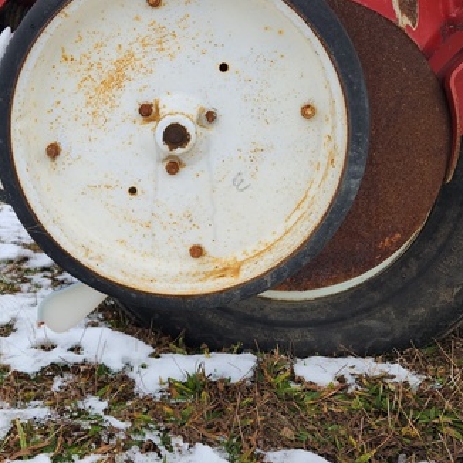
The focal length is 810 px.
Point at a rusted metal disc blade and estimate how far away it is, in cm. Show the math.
Position in the image: (388, 156)
Edges: (362, 276), (405, 34)
Size in the image = √((405 - 362)² + (276 - 34)²) = 246 px
True size ≈ 29.5 cm
Depth = focal length × true size / size in the image = 810 × 29.5 / 246 = 97.1 cm
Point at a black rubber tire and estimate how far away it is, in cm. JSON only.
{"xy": [416, 273], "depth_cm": 109.0}
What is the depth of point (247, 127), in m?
0.89
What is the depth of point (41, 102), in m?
0.91
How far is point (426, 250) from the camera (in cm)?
108.7
